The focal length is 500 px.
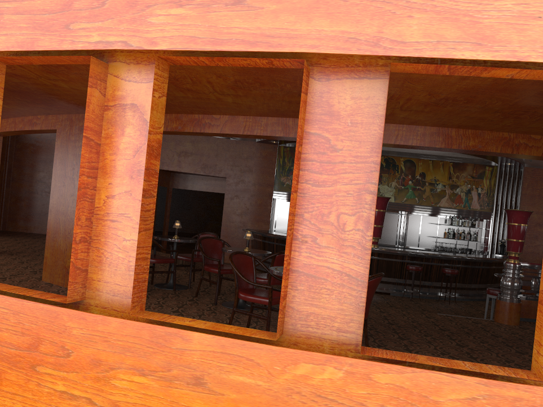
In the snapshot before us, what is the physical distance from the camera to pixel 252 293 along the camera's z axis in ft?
15.8

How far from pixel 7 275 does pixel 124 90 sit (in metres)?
4.99

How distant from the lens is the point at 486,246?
14.1 metres

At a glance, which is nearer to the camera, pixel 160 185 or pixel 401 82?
pixel 401 82

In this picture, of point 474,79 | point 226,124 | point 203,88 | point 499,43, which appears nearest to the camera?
point 499,43

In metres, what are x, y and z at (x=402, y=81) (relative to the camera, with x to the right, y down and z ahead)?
(0.91, -0.84, 3.47)

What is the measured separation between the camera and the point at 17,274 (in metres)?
7.00

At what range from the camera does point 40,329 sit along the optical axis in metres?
2.87

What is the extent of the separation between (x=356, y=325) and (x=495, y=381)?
0.69 meters

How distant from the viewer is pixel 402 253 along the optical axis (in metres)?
11.4

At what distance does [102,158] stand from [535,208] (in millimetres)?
13584

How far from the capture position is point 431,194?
46.9 ft

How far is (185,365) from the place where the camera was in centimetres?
260

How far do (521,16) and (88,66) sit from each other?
10.1 ft

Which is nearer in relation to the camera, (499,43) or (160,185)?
(499,43)

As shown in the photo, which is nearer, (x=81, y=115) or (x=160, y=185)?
(x=81, y=115)

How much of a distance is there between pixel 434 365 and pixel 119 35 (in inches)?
93.7

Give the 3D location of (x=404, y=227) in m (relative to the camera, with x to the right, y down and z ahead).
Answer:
(3.82, 0.69, 14.33)

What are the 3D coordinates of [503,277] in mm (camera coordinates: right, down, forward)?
(3322, 1063, 7131)

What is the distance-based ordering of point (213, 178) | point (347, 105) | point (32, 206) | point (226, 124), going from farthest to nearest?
point (213, 178)
point (32, 206)
point (226, 124)
point (347, 105)

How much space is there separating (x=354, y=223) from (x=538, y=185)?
13.1 meters

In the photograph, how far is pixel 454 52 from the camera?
7.71 feet

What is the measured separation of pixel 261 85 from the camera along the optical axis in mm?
3995
